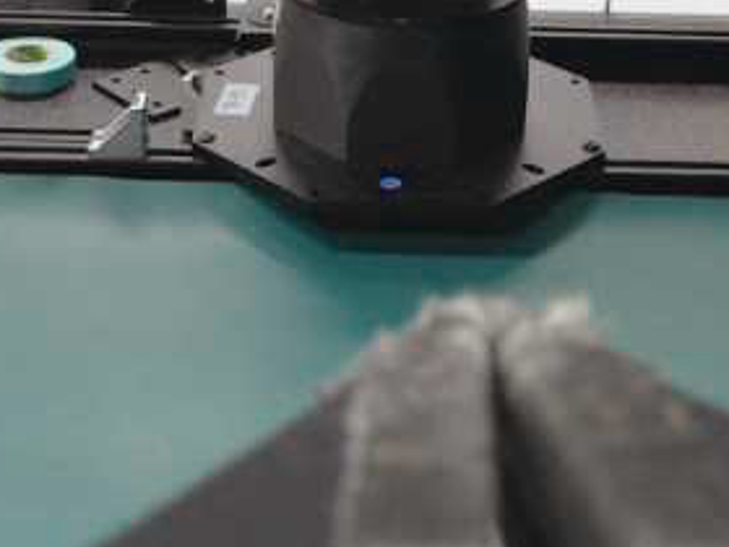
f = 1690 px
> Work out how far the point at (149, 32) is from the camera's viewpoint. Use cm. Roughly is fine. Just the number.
93
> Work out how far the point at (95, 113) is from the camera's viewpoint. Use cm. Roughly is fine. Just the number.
85
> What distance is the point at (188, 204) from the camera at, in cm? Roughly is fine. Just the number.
78
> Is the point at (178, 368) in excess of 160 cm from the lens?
no
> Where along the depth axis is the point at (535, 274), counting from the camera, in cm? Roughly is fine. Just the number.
74
